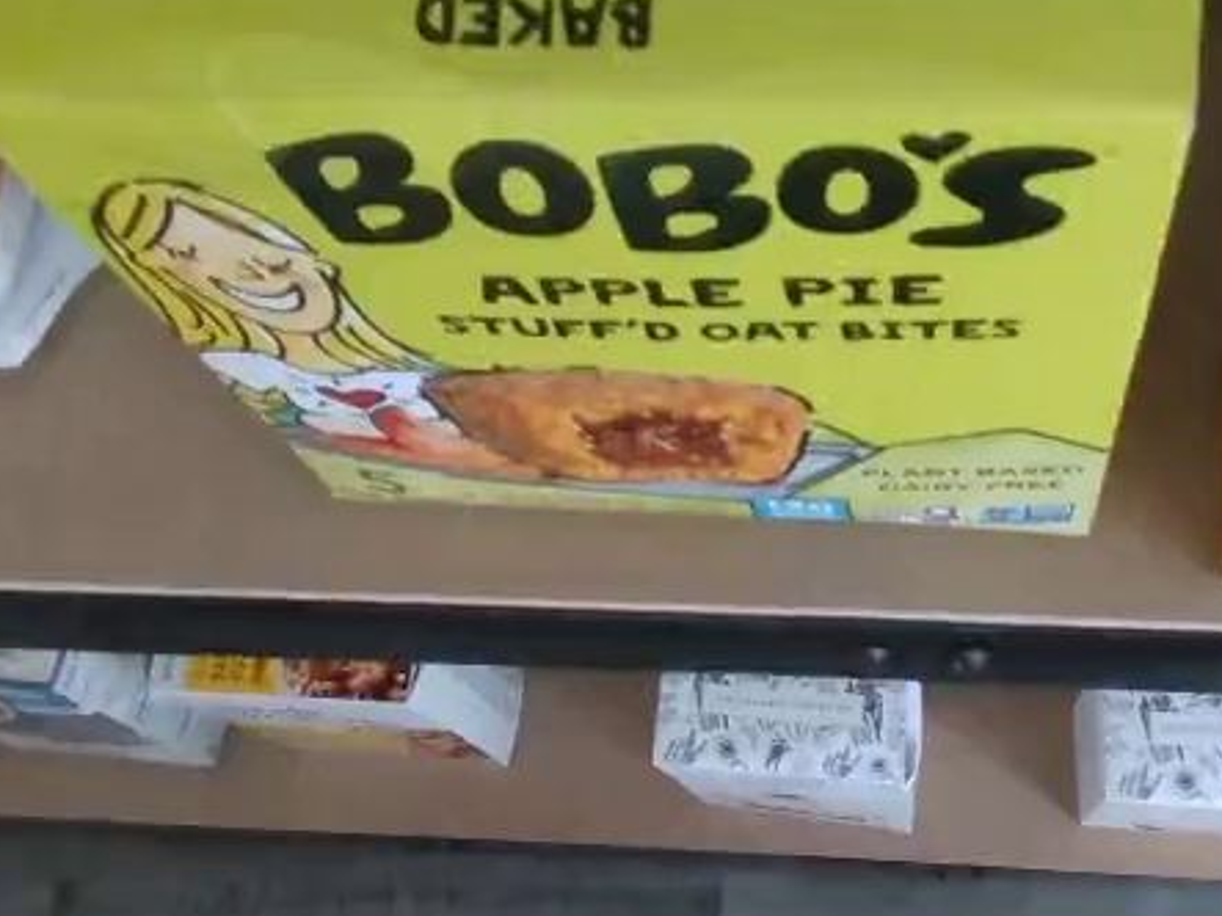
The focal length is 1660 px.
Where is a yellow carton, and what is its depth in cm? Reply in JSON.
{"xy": [688, 155], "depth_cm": 20.4}
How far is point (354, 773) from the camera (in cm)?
100.0
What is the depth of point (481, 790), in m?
0.988
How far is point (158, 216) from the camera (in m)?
0.232
